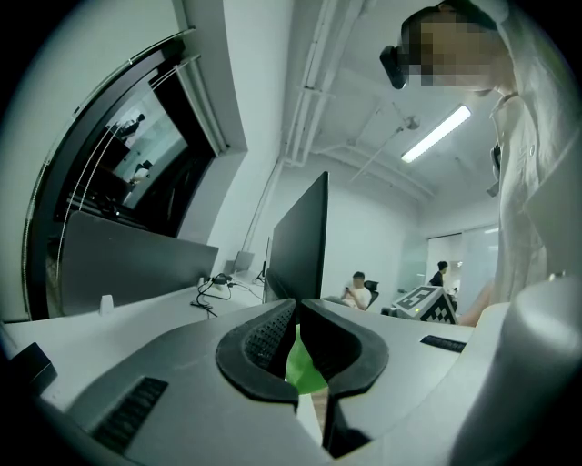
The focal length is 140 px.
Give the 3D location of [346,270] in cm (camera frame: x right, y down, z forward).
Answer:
(101.2, 74.6, 245.3)

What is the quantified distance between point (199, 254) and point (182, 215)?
0.41 m

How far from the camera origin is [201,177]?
0.88 meters

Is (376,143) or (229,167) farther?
(376,143)

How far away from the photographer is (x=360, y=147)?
2.36 metres

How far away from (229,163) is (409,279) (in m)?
4.08

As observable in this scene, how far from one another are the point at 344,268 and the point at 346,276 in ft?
0.50

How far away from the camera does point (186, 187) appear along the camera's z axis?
2.768 ft

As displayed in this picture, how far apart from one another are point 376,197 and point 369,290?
202.3 centimetres

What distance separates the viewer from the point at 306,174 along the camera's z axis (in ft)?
8.69

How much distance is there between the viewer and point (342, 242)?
99.74 inches

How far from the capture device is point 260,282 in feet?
4.57

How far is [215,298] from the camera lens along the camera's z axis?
644mm

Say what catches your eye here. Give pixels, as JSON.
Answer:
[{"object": "green cloth", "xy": [302, 367]}]

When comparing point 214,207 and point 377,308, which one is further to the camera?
point 377,308

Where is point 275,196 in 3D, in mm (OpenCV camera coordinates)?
(-318, -646, 2456)

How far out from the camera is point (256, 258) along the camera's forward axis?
87.29 inches
